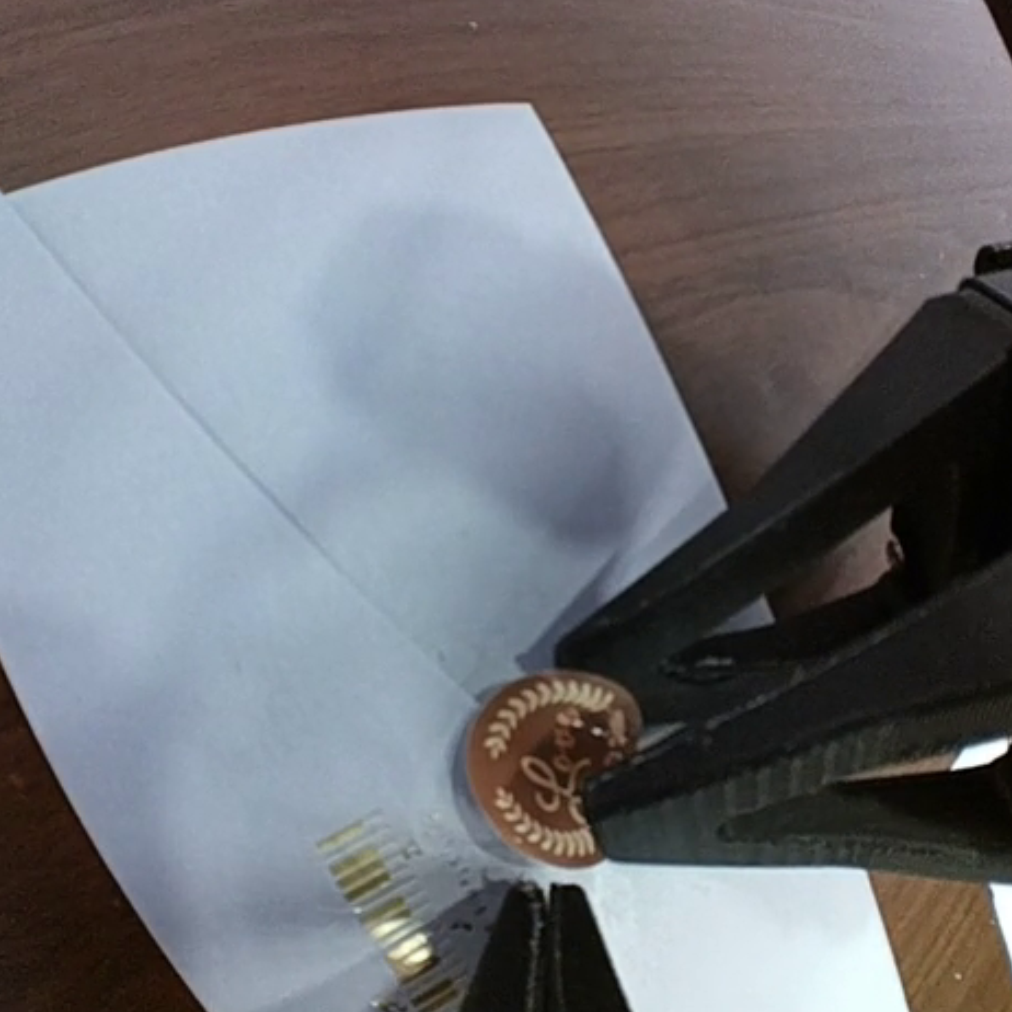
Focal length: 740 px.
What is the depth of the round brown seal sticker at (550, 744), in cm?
9.7
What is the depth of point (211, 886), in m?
0.078
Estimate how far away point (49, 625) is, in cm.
7.4
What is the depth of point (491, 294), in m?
0.110
